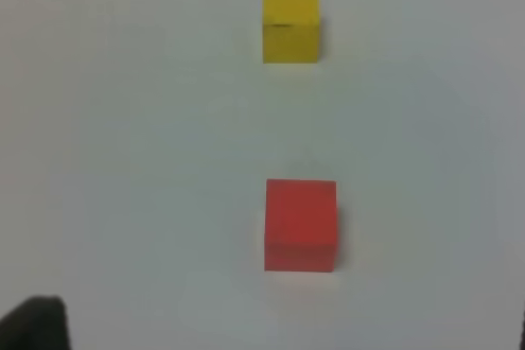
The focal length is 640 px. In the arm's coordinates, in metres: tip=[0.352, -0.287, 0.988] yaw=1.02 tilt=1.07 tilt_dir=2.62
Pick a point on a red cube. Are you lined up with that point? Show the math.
Red cube: at (300, 226)
Going straight down, the gripper lands: below the picture
Error right in the picture ~ 0.014 m
Error up in the picture ~ 0.140 m
Picture right, in the arm's axes = (cos(yaw), sin(yaw)) = (cos(1.02), sin(1.02)) = (0.523, 0.852)
Picture up, in the arm's axes = (-sin(yaw), cos(yaw)) = (-0.852, 0.523)
Move = error right * picture right + error up * picture up = 0.014 * (0.523, 0.852) + 0.140 * (-0.852, 0.523) = (-0.112, 0.085) m
Goal = tip + move = (0.352, -0.287) + (-0.112, 0.085) = (0.240, -0.202) m
Distance to move = sqrt((-0.112)**2 + 0.085**2) = 0.141 m
Lined up (within 0.02 m)? 0.141 >= 0.02, so no
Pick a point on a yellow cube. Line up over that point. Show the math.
Yellow cube: at (290, 23)
Going straight down, the gripper lands: below the picture
Error right in the picture ~ 0.014 m
Error up in the picture ~ 0.300 m
Picture right, in the arm's axes = (cos(yaw), sin(yaw)) = (cos(1.02), sin(1.02)) = (0.523, 0.852)
Picture up, in the arm's axes = (-sin(yaw), cos(yaw)) = (-0.852, 0.523)
Move = error right * picture right + error up * picture up = 0.014 * (0.523, 0.852) + 0.300 * (-0.852, 0.523) = (-0.248, 0.169) m
Goal = tip + move = (0.352, -0.287) + (-0.248, 0.169) = (0.104, -0.118) m
Distance to move = sqrt((-0.248)**2 + 0.169**2) = 0.300 m
Lined up to begin with (within 0.02 m)? 0.300 >= 0.02, so no
